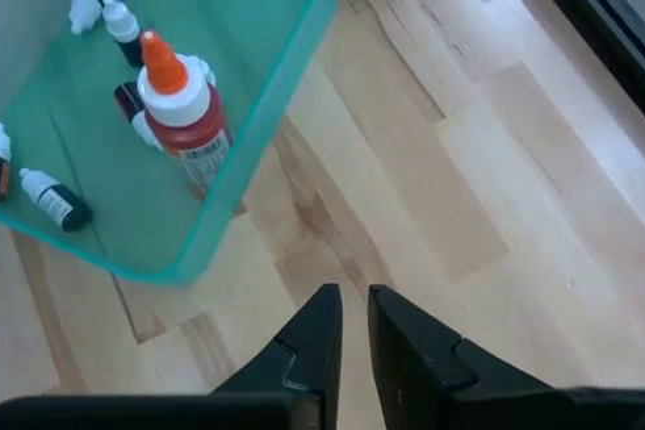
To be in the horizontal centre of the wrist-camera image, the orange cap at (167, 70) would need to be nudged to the right.
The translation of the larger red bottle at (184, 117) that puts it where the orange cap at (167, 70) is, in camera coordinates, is 3 mm to the left, 15 mm up and 11 mm back.
